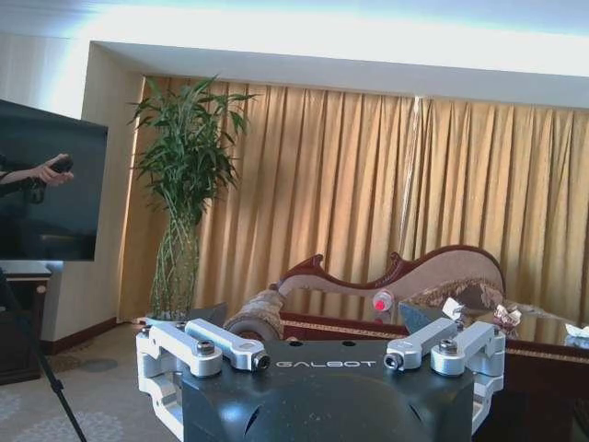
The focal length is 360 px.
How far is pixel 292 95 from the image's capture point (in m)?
3.30

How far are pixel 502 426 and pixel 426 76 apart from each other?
223.1 cm

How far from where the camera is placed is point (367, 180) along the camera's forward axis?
126.81 inches

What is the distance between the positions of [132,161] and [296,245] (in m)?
1.69

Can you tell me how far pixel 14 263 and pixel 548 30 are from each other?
378.1cm

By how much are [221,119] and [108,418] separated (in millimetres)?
2477

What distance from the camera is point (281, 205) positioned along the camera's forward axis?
3.29 metres

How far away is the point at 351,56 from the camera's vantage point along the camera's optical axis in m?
2.46

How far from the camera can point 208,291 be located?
10.860ft

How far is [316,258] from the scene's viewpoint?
104.39 inches

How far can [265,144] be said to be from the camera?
10.845 feet

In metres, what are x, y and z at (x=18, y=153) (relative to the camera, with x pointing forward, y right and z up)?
(2.156, -1.658, 0.434)

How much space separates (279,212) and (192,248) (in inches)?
37.53

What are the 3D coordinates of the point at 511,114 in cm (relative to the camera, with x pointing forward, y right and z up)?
(319.9, 191.8, 98.8)

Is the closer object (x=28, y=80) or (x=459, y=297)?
(x=459, y=297)

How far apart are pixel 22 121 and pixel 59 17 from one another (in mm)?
986

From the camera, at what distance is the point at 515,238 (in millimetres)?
3156

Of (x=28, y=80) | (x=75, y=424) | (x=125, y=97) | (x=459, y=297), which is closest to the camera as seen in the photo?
(x=75, y=424)

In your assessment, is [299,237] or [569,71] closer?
[569,71]

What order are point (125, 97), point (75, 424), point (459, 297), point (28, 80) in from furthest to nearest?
point (125, 97) > point (28, 80) > point (459, 297) > point (75, 424)

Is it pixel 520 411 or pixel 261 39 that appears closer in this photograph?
pixel 520 411

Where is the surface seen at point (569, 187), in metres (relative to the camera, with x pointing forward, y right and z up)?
(3.148, 2.397, 0.335)

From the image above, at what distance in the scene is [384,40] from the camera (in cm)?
244.3
